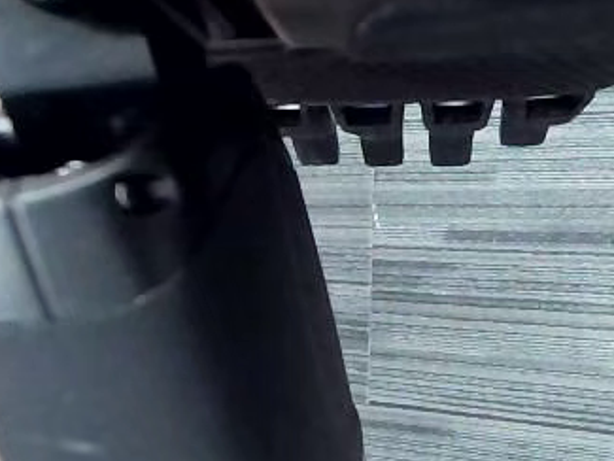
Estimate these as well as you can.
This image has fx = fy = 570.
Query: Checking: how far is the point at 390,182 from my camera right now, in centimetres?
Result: 61.8cm
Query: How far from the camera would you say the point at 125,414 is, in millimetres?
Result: 53mm
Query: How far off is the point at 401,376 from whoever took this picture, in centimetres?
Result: 61.6cm
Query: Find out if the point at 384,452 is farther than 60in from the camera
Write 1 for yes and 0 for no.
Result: 0
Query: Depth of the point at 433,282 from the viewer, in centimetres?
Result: 59.9cm
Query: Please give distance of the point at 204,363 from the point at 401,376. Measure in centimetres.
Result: 59.3cm
